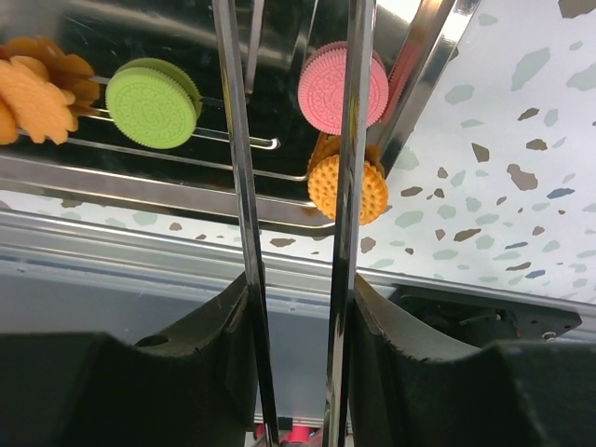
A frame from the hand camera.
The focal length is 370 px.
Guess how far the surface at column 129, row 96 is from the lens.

18.0cm.

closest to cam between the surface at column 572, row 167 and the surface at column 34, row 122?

The surface at column 34, row 122.

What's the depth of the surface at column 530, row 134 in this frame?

20.5cm.

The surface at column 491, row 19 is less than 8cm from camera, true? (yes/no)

No.

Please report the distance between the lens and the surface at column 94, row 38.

16.7cm.

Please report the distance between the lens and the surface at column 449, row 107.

19.3cm.

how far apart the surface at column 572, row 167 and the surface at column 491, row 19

11.8cm.

